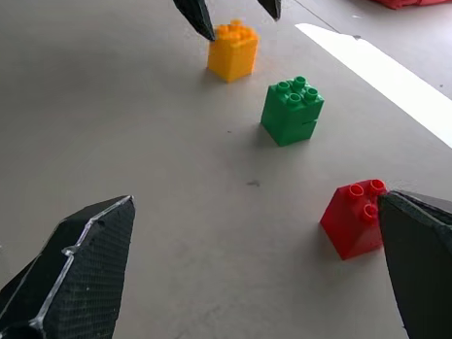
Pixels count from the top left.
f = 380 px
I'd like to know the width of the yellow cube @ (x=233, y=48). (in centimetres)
4.0 centimetres

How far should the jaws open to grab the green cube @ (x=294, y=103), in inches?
1.7 inches

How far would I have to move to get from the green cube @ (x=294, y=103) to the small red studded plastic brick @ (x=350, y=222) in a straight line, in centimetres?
9.7 centimetres

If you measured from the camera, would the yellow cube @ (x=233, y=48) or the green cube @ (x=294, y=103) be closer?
the green cube

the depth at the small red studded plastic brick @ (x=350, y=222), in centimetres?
22.4 centimetres

